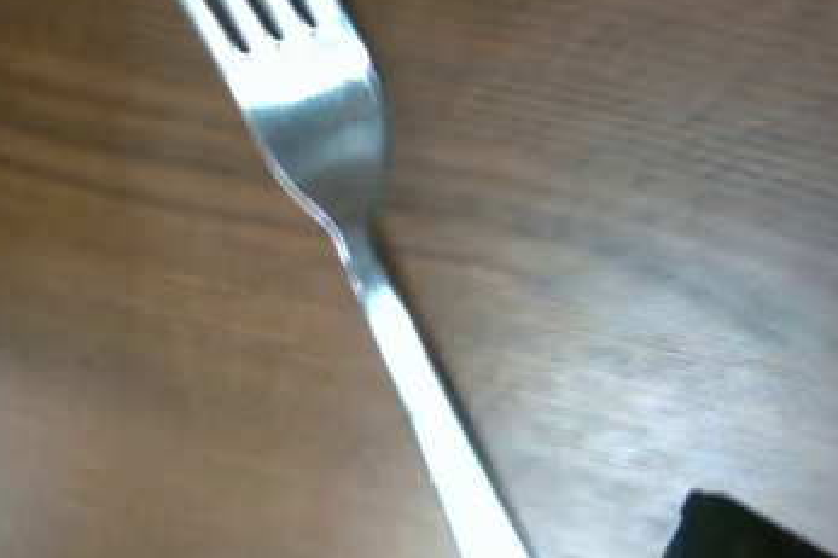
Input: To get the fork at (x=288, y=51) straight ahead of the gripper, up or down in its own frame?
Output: up
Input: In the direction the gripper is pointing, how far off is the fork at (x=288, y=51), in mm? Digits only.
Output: 74
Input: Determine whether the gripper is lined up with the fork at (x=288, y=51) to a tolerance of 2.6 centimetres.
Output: no
